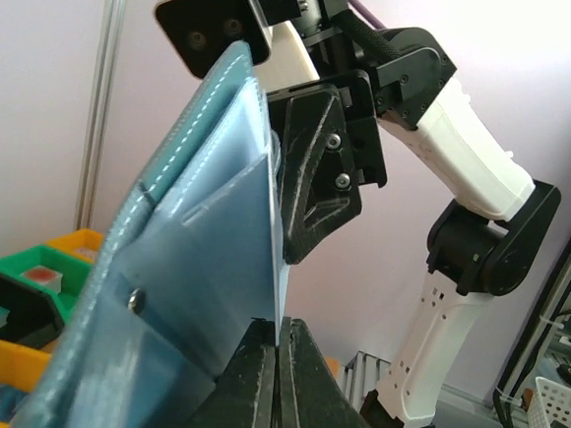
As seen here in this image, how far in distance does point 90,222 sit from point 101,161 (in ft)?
0.531

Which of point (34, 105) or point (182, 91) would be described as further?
point (182, 91)

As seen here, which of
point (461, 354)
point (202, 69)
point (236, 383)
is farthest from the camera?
point (461, 354)

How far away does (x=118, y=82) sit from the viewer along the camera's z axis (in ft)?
2.746

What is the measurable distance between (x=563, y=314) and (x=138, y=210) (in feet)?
2.790

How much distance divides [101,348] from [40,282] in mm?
764

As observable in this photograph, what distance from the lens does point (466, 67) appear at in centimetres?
67.6

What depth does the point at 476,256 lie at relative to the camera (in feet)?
1.316

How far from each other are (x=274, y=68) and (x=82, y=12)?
0.716 metres

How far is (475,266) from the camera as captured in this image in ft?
1.313

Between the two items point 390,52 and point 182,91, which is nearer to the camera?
point 390,52

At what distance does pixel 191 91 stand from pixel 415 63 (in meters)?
0.643

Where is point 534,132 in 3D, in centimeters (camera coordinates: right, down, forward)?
(43.5, -14.3, 67.8)

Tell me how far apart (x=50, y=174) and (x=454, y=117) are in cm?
80.4

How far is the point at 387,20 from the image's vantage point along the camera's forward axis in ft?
2.256

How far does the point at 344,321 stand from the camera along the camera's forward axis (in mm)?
842

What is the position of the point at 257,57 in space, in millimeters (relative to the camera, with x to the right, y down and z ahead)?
(-13, -72, 175)

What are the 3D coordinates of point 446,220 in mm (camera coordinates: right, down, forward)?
(182, 8, 441)

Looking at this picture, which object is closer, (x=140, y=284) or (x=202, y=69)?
(x=140, y=284)

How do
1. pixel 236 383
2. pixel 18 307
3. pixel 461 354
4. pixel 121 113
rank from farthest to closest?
pixel 121 113, pixel 461 354, pixel 18 307, pixel 236 383

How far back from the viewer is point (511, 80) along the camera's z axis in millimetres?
665

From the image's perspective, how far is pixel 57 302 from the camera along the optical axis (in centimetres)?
62.9

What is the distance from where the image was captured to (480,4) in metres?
0.650
